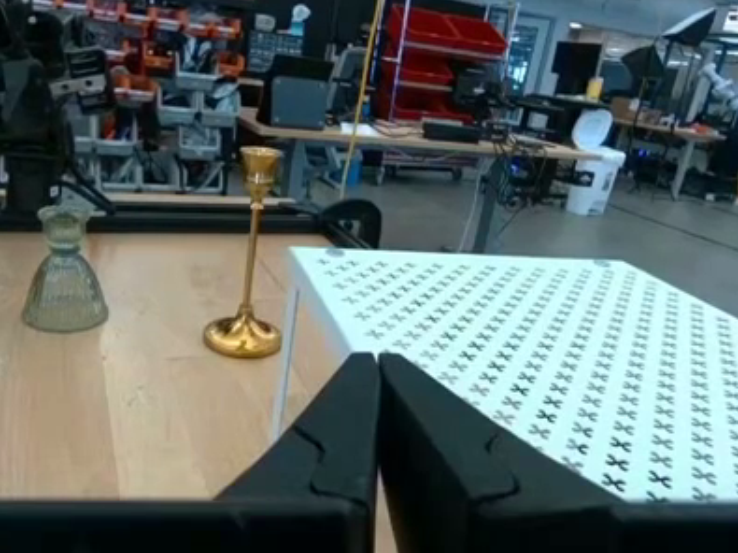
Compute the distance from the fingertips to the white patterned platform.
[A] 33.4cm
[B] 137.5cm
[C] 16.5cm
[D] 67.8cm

C

